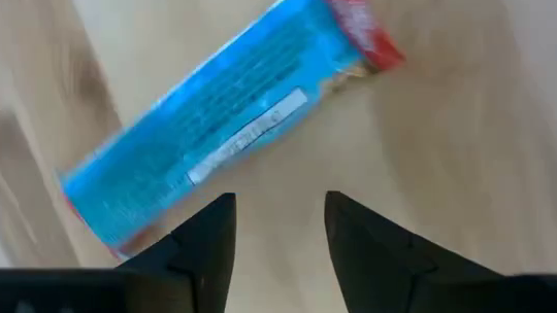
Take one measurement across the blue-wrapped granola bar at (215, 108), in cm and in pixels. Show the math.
Physical size ≈ 11.8 cm
Opposite edges: (75, 208), (366, 2)
Apparent size = √((366 − 75)² + (208 − 2)²) = 357 px
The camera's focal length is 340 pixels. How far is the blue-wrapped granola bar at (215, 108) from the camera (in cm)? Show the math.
Distance = focal length × physical size ÷ apparent size = 340 × 11.8 ÷ 357 = 11.2 cm
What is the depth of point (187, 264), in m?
0.062
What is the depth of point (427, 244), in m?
0.069
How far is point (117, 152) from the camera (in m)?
0.108
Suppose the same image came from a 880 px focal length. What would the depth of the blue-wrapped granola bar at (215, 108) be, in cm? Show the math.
Distance = focal length × physical size ÷ apparent size = 880 × 11.8 ÷ 357 = 29.1 cm
